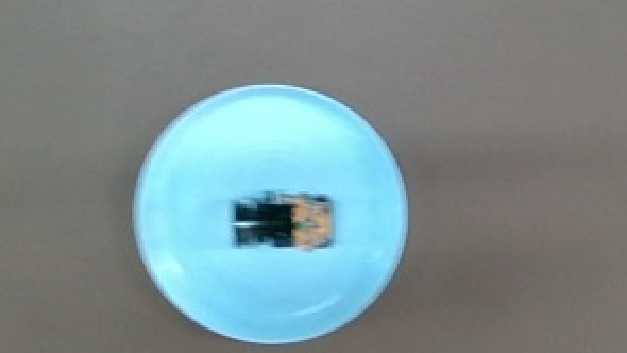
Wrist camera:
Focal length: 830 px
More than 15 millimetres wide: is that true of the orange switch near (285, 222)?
Yes
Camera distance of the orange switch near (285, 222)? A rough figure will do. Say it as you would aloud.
Five hundred sixty-six millimetres
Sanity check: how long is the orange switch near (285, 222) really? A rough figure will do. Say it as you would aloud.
Seventy-one millimetres
